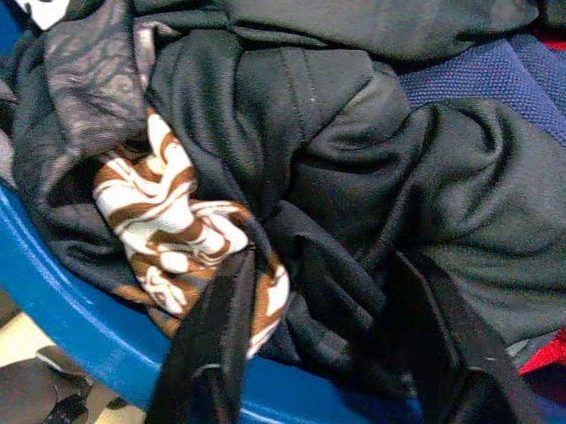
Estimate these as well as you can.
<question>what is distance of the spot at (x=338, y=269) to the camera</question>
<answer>about 109 mm</answer>
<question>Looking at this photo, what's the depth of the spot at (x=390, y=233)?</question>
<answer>about 112 mm</answer>
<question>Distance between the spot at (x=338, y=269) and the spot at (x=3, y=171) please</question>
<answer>about 102 mm</answer>
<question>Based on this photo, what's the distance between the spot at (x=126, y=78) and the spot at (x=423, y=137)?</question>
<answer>about 87 mm</answer>
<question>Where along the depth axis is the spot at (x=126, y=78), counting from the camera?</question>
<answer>about 105 mm</answer>
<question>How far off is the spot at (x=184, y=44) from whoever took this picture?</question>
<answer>about 116 mm</answer>
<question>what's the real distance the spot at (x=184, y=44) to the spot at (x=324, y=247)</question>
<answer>about 80 mm</answer>
